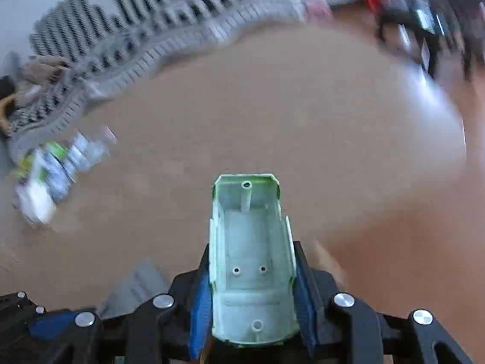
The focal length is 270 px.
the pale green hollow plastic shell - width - 3.8 cm
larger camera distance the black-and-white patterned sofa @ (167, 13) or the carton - the black-and-white patterned sofa
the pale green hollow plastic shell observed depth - 12.1 cm
